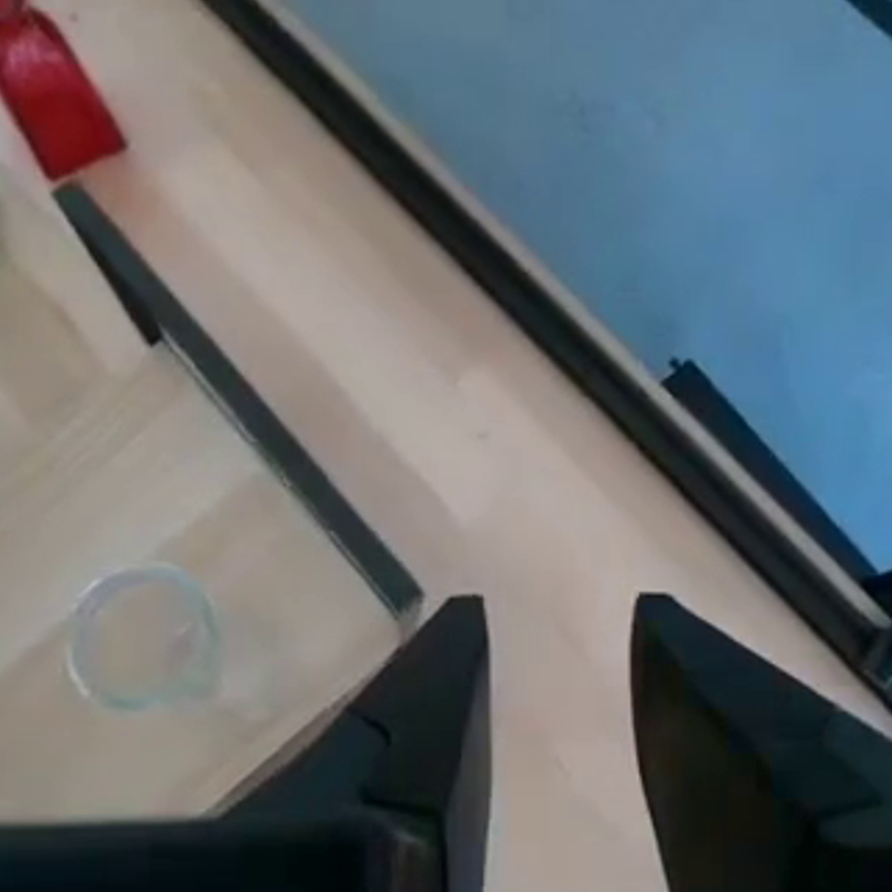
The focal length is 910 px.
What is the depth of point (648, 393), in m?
0.496
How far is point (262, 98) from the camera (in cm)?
55.1
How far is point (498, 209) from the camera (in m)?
1.504
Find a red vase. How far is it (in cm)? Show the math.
Pixel: (45, 84)
Edge pixels: (0, 95), (72, 54)
Size in pixels = sqrt((72 - 0)**2 + (95 - 54)**2) = 83 px
Actual size ~ 4.5 cm
Distance = focal length * actual size / size in pixels = 910 * 4.5 / 83 = 49.3 cm
